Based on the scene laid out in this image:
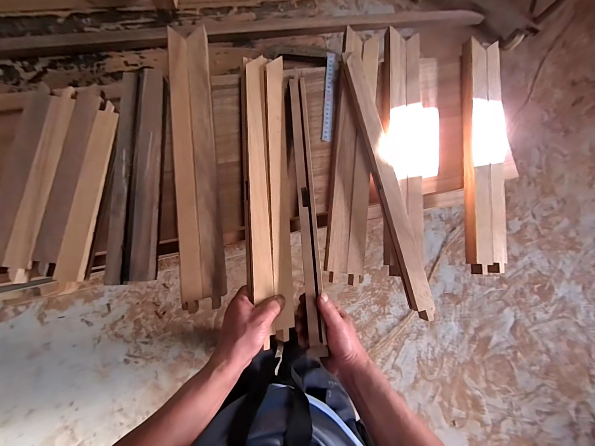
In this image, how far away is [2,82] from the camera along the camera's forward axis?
526 mm

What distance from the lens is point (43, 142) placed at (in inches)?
16.21

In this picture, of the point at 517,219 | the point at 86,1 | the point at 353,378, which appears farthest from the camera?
the point at 517,219

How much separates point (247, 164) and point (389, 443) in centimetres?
44.2

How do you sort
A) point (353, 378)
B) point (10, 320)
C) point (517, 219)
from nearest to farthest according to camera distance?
1. point (353, 378)
2. point (10, 320)
3. point (517, 219)

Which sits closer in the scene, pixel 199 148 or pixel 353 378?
pixel 353 378

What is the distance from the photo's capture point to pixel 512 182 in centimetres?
144.6

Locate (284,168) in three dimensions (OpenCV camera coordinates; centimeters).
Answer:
(-2.2, -9.8, 46.5)

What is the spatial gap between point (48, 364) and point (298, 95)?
1.40 metres

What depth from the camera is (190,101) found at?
1.508ft

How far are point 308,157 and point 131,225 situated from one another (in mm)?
308

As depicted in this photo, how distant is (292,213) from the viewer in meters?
0.47

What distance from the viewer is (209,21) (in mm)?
601

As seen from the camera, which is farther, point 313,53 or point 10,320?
point 10,320

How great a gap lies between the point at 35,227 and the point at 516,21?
2.19 metres

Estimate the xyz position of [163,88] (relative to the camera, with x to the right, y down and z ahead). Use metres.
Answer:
(-0.237, -0.238, 0.460)

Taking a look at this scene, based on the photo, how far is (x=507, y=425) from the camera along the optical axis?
50.30 inches

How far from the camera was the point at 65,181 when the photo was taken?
40.7 cm

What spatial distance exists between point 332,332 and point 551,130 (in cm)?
198.0

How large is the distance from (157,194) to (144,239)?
0.08 metres

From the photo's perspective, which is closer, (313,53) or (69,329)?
(313,53)

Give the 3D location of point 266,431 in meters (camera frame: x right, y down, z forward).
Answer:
(-0.038, 0.258, 0.322)

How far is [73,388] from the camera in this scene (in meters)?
1.04
